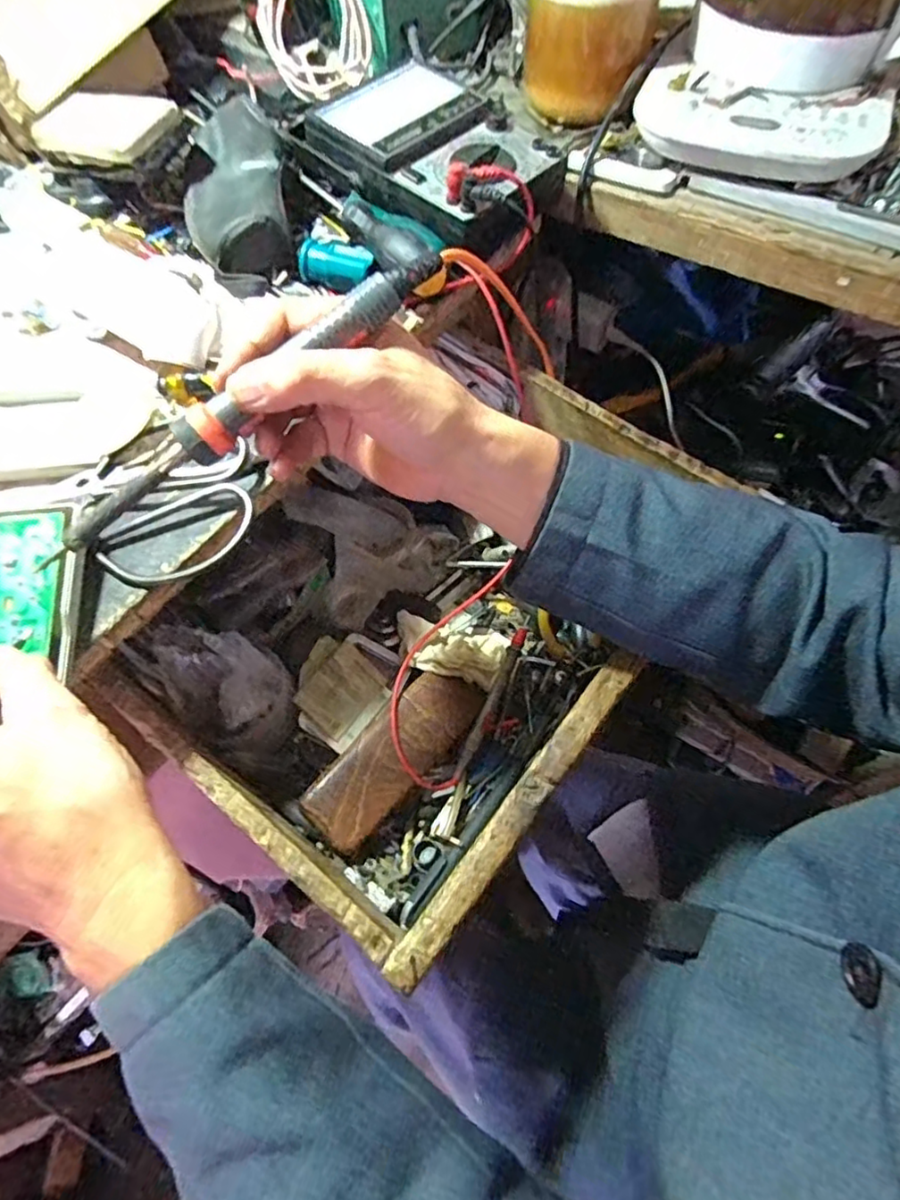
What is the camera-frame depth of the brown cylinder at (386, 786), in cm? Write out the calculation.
Edges: (467, 683), (318, 833)
Real size across the view: about 15.4 cm
Size in pixels = sqrt((467 - 318)^2 + (833 - 683)^2) = 211 px
Focal length: about 630 px
Distance = focal length * real size / size in pixels = 630 * 15.4 / 211 = 46.0 cm
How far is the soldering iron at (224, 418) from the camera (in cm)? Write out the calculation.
Edges: (39, 566), (442, 259)
Real size across the view: about 23.5 cm
Size in pixels = sqrt((442 - 39)^2 + (566 - 259)^2) = 507 px
Distance = focal length * real size / size in pixels = 630 * 23.5 / 507 = 29.2 cm
